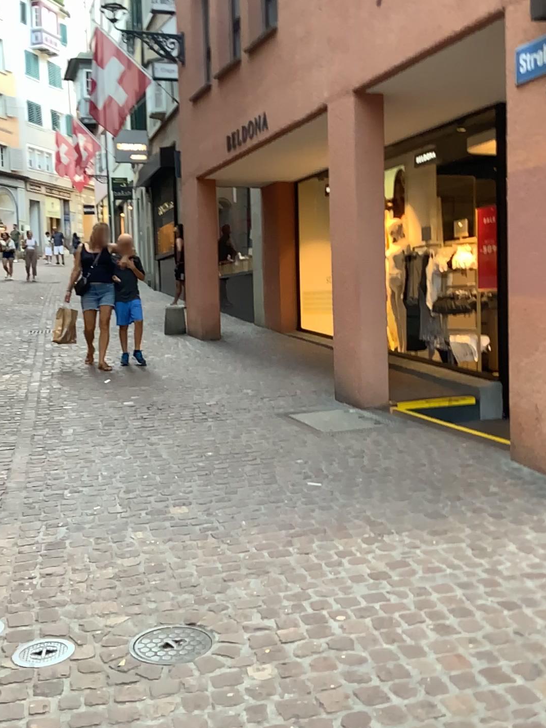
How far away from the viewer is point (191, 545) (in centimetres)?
373

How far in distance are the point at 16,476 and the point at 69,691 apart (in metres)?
2.48

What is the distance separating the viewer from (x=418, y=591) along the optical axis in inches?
124

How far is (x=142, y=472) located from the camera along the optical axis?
4.88 m

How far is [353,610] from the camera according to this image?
3012mm

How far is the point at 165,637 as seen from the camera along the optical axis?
2.85 m

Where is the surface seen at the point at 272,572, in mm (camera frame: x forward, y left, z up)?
(3399, 1, -863)

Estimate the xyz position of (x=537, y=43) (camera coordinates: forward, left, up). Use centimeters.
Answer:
(429, -141, 171)

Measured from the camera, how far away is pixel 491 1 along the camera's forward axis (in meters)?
4.82

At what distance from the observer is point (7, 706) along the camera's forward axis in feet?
8.10

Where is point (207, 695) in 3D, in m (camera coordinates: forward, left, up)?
(2.49, 0.20, -1.00)

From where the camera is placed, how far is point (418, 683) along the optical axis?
2.50m

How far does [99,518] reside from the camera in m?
4.11
